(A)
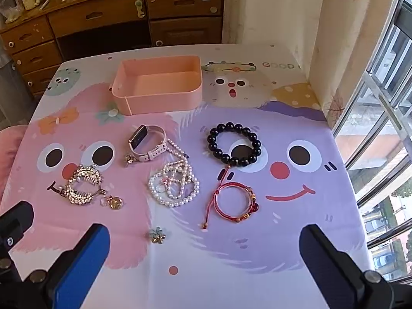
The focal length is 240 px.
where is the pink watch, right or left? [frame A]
Left.
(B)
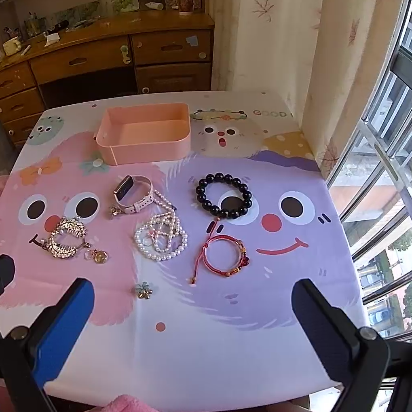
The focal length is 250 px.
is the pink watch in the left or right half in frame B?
Left.
